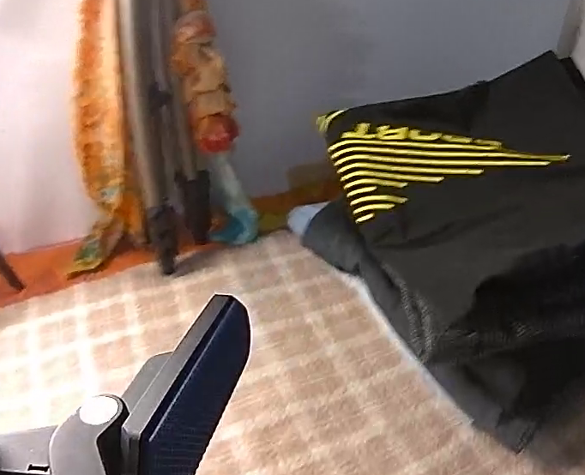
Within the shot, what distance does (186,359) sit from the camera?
0.096 meters

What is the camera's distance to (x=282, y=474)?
0.305 meters

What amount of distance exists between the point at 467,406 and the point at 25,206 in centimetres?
40.6

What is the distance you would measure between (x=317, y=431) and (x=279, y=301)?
126 mm

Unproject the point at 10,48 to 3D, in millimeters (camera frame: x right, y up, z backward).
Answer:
(-236, 136, -363)

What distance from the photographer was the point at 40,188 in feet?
1.477

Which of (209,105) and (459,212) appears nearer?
(459,212)

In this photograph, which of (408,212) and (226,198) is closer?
(408,212)

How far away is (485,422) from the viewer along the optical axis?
293 millimetres

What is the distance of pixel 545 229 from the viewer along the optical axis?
10.95 inches

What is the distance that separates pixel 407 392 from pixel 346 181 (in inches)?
6.09

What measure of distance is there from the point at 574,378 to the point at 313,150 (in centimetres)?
34.9

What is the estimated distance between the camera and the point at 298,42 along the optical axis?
46.6 centimetres

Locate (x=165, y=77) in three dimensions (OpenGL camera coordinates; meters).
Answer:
(-0.099, 0.114, -0.377)

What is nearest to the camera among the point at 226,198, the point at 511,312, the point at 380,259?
the point at 511,312

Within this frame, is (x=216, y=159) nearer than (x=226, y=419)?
No

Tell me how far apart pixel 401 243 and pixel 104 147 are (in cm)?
25.3

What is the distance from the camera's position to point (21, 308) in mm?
413

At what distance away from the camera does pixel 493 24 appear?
1.720ft

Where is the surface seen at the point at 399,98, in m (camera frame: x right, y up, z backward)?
(0.112, 0.149, -0.543)

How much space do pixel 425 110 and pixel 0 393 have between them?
40.0cm

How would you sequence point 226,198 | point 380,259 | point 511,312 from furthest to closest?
1. point 226,198
2. point 380,259
3. point 511,312

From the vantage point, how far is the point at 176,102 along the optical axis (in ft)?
1.289
